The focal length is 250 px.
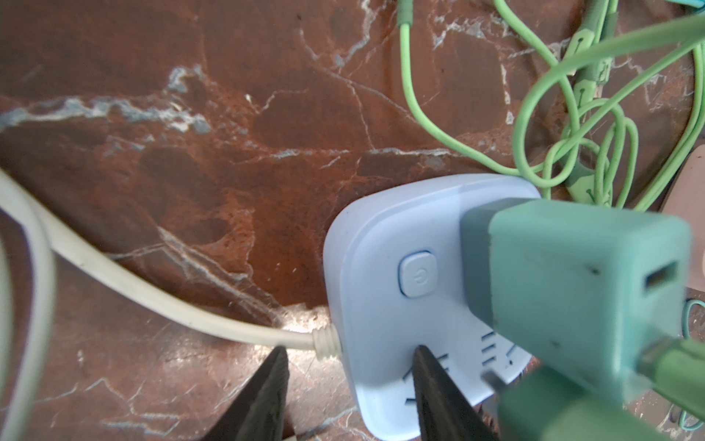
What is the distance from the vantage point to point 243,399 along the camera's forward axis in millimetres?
68

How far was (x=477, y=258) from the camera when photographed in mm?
86

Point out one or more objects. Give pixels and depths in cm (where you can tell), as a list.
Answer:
- teal plug [572,275]: 5.8 cm
- blue socket [373,324]: 8.8 cm
- green plug [553,416]: 6.5 cm
- white cord [152,294]

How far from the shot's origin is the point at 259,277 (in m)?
0.102

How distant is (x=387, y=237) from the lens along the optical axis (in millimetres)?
84

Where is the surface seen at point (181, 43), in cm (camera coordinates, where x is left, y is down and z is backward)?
(5.5, -5.4, -8.0)

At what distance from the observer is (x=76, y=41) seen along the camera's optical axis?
0.072 metres

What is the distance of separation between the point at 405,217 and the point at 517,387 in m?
0.058

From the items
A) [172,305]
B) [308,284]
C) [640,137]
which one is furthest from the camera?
[640,137]

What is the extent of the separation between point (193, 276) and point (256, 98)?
6.6 centimetres

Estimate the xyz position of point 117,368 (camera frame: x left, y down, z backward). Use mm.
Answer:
(86, 51, -91)

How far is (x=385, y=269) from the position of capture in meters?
0.085

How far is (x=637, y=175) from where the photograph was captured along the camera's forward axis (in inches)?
6.98

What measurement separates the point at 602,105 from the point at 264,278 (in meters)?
0.188

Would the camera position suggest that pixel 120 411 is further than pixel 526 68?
No

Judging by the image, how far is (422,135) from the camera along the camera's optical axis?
0.115 m

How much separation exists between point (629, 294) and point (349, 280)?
0.066m

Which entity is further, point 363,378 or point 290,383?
point 290,383
